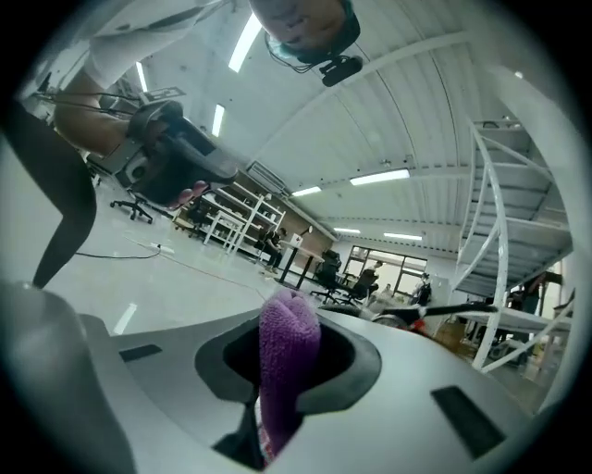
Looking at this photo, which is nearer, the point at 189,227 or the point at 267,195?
the point at 189,227

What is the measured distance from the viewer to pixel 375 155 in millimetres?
2163

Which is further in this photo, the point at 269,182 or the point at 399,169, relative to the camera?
the point at 269,182

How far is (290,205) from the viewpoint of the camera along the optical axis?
546.5 cm

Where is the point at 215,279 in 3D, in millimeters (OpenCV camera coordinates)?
(-741, 372, 1186)

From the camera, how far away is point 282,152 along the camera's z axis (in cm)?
322.8

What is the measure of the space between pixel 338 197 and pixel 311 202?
1295 millimetres

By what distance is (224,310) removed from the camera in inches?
29.64

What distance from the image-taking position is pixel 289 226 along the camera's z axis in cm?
555.3

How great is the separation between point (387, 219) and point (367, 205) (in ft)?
2.772

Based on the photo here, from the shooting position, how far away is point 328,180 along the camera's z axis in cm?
354.1

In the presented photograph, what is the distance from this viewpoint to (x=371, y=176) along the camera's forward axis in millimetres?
2276

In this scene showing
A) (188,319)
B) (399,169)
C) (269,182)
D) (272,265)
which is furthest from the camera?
(269,182)

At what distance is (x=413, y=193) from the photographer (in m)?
2.441

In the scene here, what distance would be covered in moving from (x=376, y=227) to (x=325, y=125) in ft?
11.678

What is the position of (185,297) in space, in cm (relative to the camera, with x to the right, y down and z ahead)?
(-62.2, 33.0, 64.0)

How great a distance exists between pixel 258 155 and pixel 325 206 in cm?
289.6

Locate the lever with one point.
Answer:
[453, 310]

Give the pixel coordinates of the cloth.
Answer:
(286, 366)
